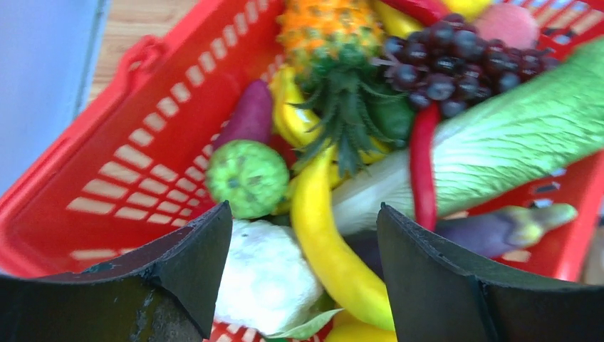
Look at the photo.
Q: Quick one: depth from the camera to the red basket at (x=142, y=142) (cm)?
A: It's roughly 23.6 cm from the lens.
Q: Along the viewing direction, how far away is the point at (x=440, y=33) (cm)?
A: Around 24.2 cm.
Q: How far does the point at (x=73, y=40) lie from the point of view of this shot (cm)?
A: Its depth is about 47.5 cm.
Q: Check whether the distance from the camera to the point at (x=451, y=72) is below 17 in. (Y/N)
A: Y
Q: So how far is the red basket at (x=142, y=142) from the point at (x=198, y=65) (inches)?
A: It comes to 2.9 in.
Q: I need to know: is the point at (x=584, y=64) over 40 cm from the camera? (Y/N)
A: N
